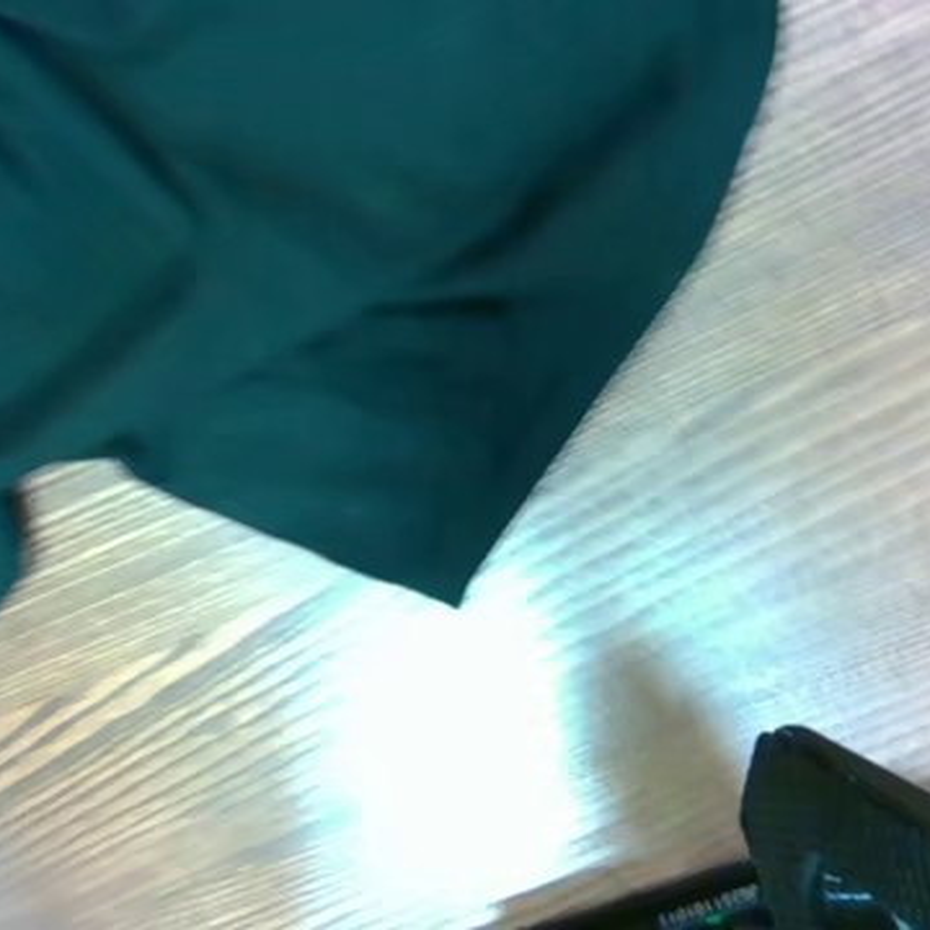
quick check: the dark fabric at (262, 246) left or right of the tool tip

left

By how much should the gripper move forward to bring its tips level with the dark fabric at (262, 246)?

23.8 cm

